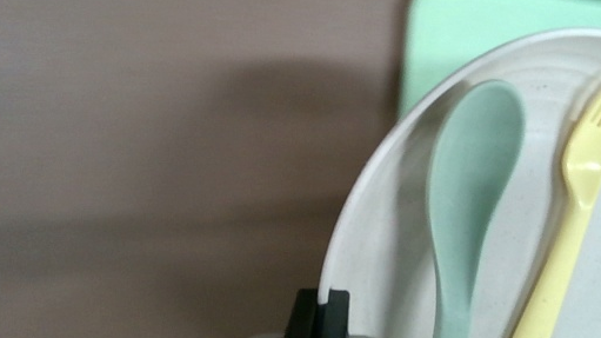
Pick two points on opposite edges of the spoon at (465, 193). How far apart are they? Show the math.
Actual size ≈ 8.4 cm
Opposite edges: (436, 302), (495, 82)
Size in pixels = sqrt((495 - 436)^2 + (302 - 82)^2) = 228 px
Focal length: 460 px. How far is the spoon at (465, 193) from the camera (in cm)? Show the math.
Distance = focal length * actual size / size in pixels = 460 * 8.4 / 228 = 16.9 cm
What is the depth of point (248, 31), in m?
0.268
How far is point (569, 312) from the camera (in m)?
0.210
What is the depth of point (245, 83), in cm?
27.3
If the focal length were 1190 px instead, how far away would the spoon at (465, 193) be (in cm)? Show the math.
Distance = focal length * actual size / size in pixels = 1190 * 8.4 / 228 = 43.8 cm
